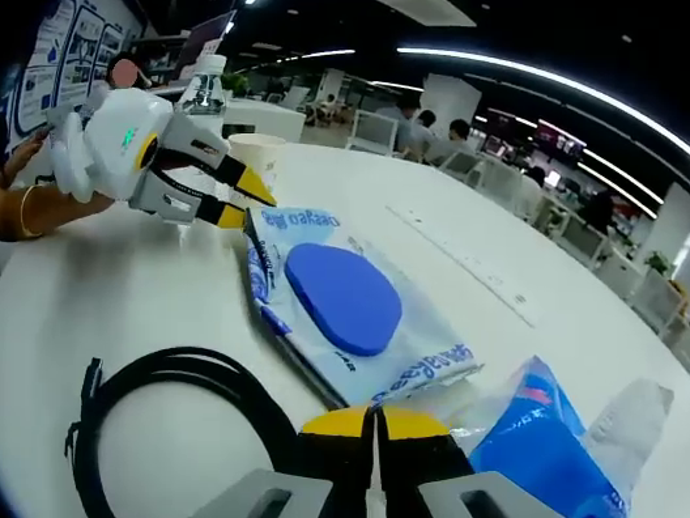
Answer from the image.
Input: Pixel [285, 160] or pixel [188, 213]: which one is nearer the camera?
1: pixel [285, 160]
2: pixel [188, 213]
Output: 2: pixel [188, 213]
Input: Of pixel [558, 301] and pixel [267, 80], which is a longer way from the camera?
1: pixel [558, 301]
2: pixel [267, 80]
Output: 2: pixel [267, 80]
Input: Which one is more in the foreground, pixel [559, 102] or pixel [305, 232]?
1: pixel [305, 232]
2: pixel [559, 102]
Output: 1: pixel [305, 232]
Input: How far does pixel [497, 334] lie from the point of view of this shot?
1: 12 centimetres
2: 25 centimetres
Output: 2: 25 centimetres
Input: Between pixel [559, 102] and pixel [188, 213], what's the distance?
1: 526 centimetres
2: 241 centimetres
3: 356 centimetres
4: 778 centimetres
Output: 1: 526 centimetres
